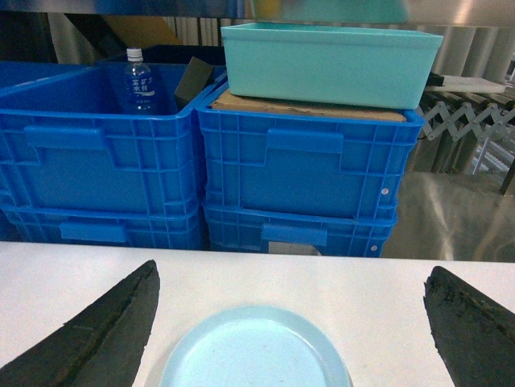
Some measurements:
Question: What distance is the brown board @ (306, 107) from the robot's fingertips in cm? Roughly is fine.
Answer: 42 centimetres

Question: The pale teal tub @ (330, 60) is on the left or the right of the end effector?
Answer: Right

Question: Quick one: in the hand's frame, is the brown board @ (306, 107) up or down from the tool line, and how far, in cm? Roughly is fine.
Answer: 5 centimetres down

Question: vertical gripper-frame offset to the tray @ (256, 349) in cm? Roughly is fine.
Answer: 25 centimetres down

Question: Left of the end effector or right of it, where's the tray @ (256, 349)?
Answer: Left

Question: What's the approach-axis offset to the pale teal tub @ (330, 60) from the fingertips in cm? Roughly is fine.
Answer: 42 centimetres

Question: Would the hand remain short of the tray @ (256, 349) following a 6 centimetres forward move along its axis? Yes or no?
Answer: Yes

